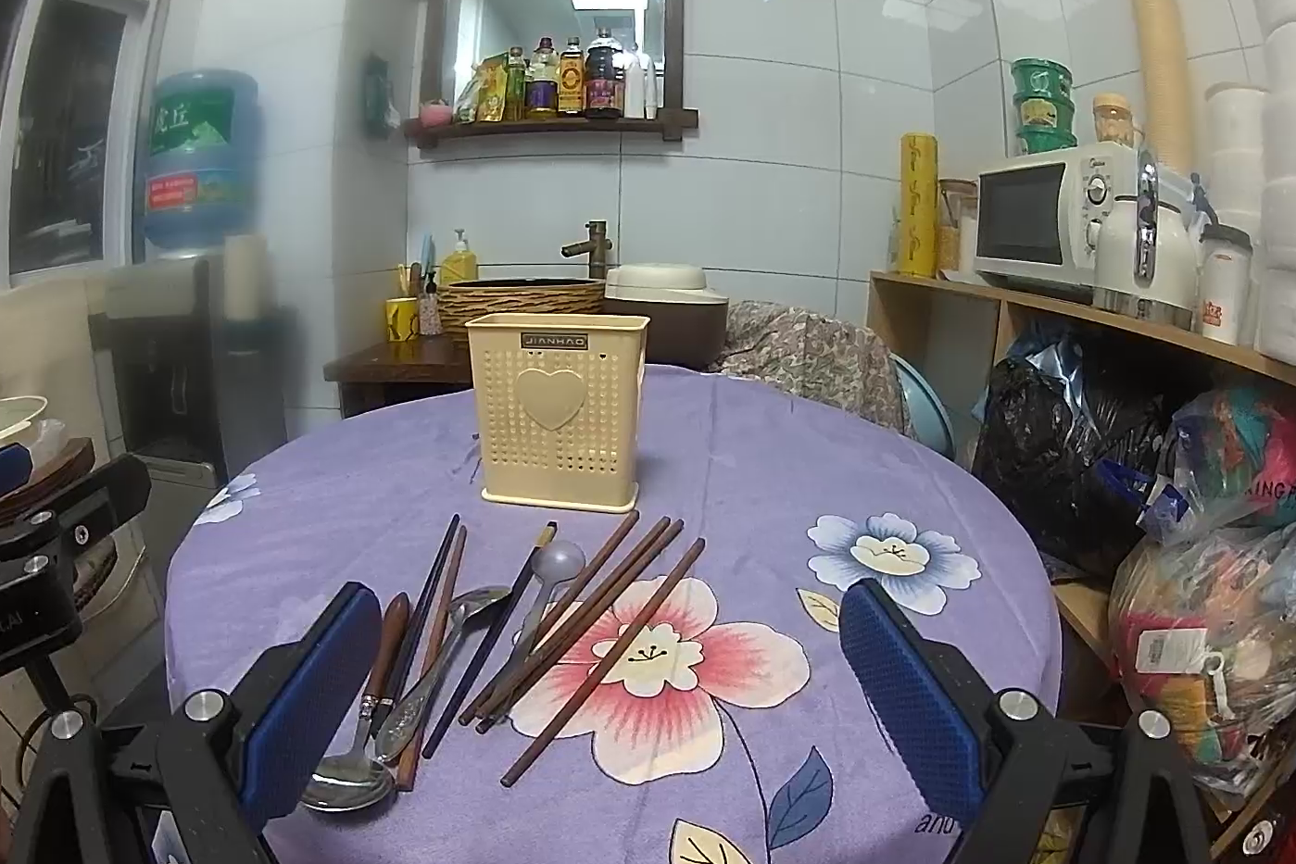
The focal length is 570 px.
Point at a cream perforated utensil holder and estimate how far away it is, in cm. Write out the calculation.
Pixel: (559, 382)
Opposite edges: (477, 409), (637, 414)
Apparent size = √((637 - 477)² + (414 - 409)²) = 160 px
True size ≈ 13.1 cm
Depth = focal length · true size / apparent size = 570 · 13.1 / 160 = 46.7 cm
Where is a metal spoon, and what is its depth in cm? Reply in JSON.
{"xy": [353, 780], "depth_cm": 18.5}
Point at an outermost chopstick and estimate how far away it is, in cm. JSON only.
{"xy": [599, 671], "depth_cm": 28.5}
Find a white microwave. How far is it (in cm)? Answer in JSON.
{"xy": [1042, 207], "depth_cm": 74.7}
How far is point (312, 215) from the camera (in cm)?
105.7
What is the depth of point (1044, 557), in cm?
63.6
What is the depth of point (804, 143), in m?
1.315
